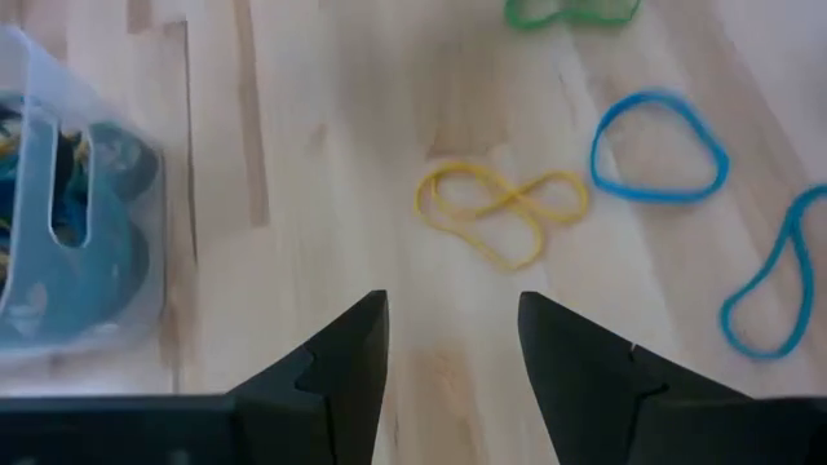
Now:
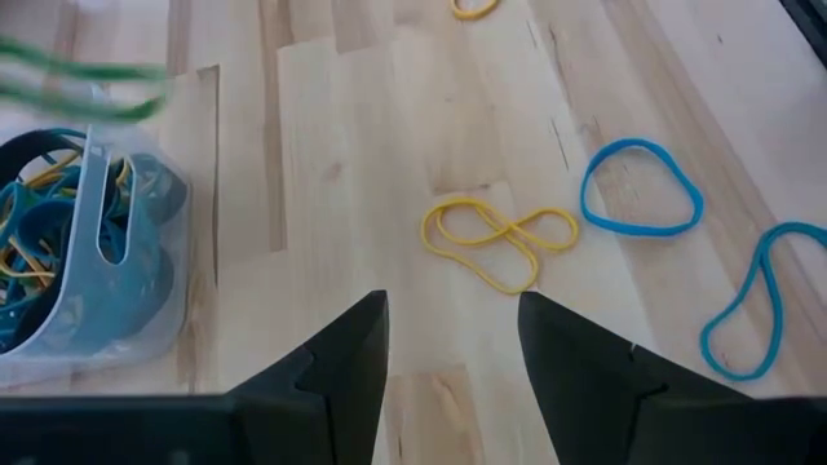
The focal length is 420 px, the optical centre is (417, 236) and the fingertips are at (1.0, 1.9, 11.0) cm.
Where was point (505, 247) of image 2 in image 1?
[508, 217]
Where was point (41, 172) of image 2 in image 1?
out of view
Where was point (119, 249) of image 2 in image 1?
[81, 230]
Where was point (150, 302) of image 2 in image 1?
[126, 283]
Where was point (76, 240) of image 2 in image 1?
[23, 224]
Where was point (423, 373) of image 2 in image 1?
[419, 354]
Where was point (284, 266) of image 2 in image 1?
[267, 245]
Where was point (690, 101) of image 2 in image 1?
[717, 46]
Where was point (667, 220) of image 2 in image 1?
[687, 183]
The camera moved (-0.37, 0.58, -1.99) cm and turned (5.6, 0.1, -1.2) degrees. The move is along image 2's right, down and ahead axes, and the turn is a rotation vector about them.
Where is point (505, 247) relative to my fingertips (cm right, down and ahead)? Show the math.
In image 1: (508, 217)
Lens distortion: small, but the shift is too small to rely on once the turn is undone
Estimated depth ~ 22.3 cm
Right of the camera = (x - centre x) * depth / focal length = (505 - 417) * 22.3 / 420 = 4.7 cm
Down from the camera = (y - centre y) * depth / focal length = (247 - 236) * 22.3 / 420 = 0.6 cm
Offset = (right, down, depth) - fingertips = (4.7, 0.6, 22.3) - (1.0, 1.9, 11.0) = (3.7, -1.3, 11.3) cm
Would closing now pinch that exact spot? no
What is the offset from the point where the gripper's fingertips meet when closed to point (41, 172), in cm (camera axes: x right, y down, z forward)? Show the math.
In image 1: out of view, so can't triangulate
Estimated depth ~ 24.1 cm
Right of the camera ~ -21.8 cm
Down from the camera ~ -3.7 cm
Offset = (right, down, depth) - fingertips = (-21.8, -3.7, 24.1) - (1.0, 1.9, 11.0) = (-22.8, -5.6, 13.1) cm
Would closing now pinch that exact spot? no
